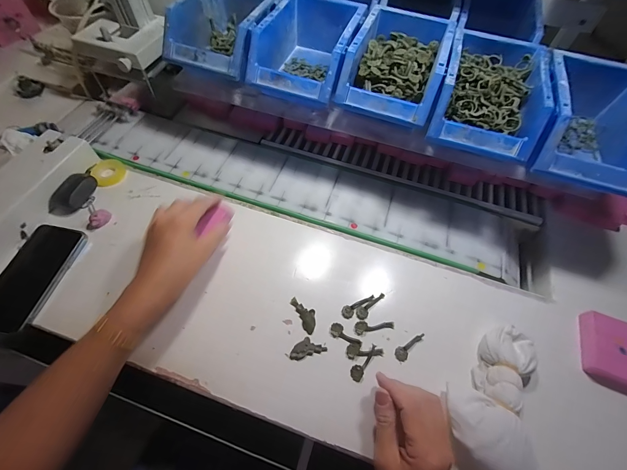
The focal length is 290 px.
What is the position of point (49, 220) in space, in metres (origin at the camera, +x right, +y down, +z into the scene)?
(-0.389, -0.021, 0.435)

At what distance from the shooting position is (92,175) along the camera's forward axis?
475 mm

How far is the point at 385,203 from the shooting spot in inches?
18.65

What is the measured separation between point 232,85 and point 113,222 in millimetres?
273

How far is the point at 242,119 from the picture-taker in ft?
1.822

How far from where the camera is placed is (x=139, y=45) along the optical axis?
1.601ft

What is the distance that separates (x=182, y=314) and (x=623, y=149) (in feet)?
1.975

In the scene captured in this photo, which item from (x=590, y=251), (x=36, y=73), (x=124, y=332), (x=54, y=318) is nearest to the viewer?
(x=124, y=332)

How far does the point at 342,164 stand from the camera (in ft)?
1.717

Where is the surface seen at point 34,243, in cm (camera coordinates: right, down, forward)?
(-39.0, 1.3, 41.2)

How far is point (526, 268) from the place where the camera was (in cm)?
45.4

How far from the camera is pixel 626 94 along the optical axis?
0.401 metres

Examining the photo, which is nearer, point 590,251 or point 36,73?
point 590,251

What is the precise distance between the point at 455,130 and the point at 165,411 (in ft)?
1.805

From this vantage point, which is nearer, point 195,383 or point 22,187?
point 195,383

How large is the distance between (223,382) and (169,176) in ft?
1.095

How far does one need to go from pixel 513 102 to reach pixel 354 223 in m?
0.257

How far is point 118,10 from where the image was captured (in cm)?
49.4

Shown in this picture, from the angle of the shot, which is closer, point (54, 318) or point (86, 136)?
point (54, 318)

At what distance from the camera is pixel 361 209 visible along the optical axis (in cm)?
46.7

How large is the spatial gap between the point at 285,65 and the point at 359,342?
0.437 metres

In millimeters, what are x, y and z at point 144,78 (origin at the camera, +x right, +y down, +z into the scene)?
(-292, -271, 509)

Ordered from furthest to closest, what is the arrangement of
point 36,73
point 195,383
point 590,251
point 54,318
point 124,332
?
point 36,73 > point 590,251 > point 54,318 > point 195,383 > point 124,332
